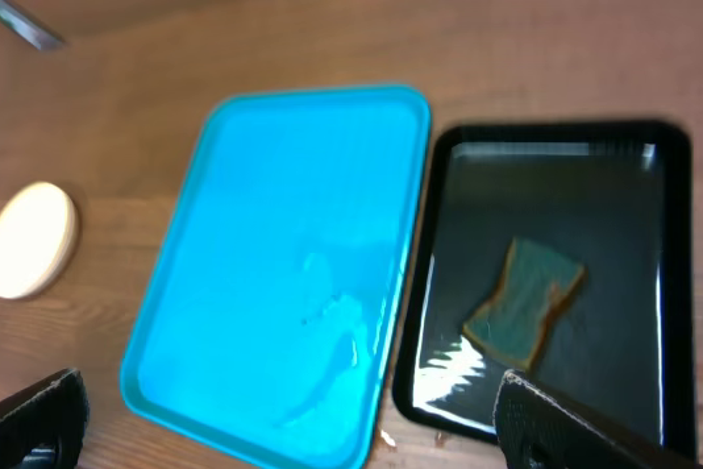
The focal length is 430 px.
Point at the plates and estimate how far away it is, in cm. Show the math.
Location: (29, 240)
Edges: (3, 298), (58, 187)
Apparent size = sqrt((58 - 3)**2 + (298 - 187)**2) = 124 px
Physical size ~ 18.3 cm
Distance from the camera = focal length * physical size / apparent size = 430 * 18.3 / 124 = 63.5 cm
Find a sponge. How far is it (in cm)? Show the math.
Location: (525, 316)
Edges: (492, 357), (554, 250)
Apparent size = sqrt((554 - 492)**2 + (357 - 250)**2) = 124 px
Physical size ~ 9.7 cm
Distance from the camera = focal length * physical size / apparent size = 430 * 9.7 / 124 = 33.6 cm
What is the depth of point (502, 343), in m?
0.323
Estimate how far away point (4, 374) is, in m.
0.606
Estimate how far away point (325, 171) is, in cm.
48.5
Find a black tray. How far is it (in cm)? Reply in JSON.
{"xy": [623, 198], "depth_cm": 34.3}
